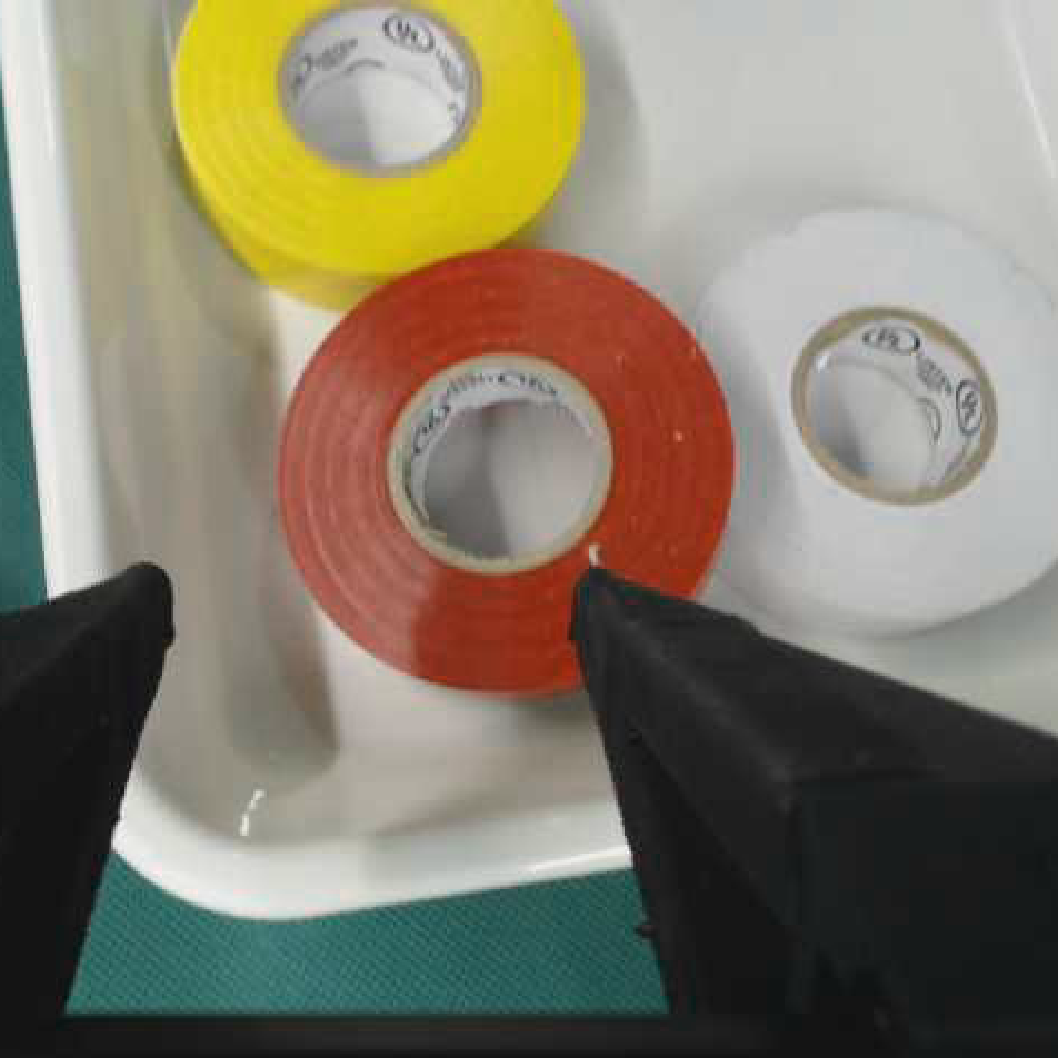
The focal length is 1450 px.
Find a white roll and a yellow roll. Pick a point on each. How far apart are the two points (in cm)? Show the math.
White roll: at (907, 383), depth ~ 27.3 cm
Yellow roll: at (325, 227), depth ~ 25.2 cm
Gap across the image ~ 11.2 cm
Depth gap = 27.3 - 25.2 = 2.1 cm
Straight-line distance = sqrt(gap across the image**2 + depth gap**2) = sqrt(11.2**2 + 2.1**2) = 11.4 cm
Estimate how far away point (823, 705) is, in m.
0.10
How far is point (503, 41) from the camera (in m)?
0.27
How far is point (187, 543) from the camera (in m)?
0.25
